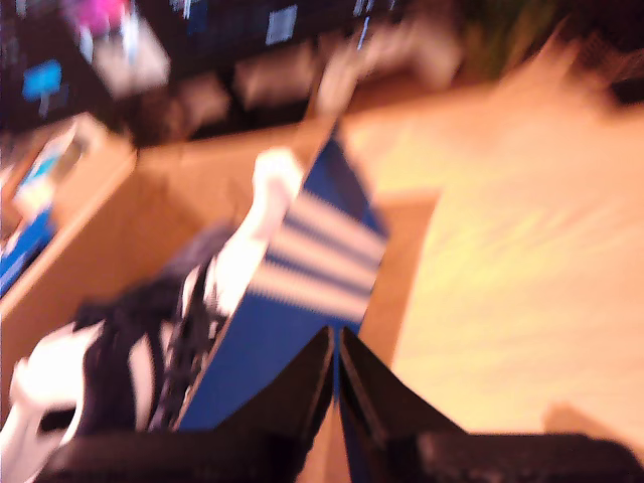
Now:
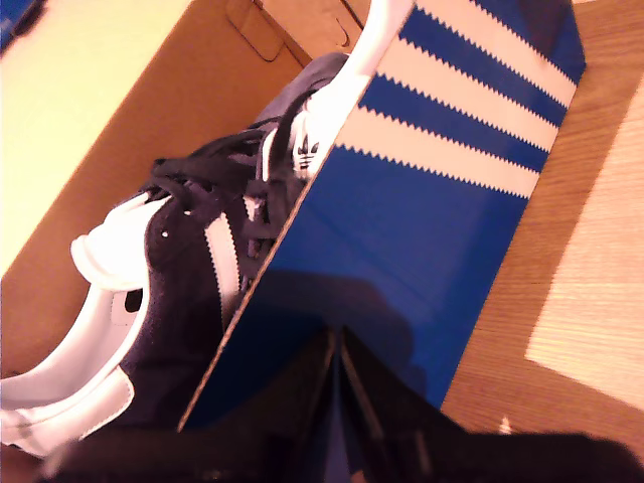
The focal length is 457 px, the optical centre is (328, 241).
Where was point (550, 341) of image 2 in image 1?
hidden
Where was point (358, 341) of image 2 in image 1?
on the gripper
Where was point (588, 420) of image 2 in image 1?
hidden
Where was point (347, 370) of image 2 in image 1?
on the gripper
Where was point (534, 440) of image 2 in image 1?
on the gripper
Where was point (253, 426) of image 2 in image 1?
on the gripper
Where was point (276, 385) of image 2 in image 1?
on the gripper
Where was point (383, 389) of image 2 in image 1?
on the gripper
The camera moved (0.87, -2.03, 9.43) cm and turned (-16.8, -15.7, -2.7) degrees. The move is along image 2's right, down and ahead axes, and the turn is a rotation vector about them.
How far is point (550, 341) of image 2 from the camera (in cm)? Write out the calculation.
In image 1: hidden, so can't triangulate
Depth by eye ≈ 18.2 cm
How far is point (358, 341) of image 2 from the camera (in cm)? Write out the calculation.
In image 1: it moves with the camera, so can't triangulate
Depth by eye ≈ 11.8 cm
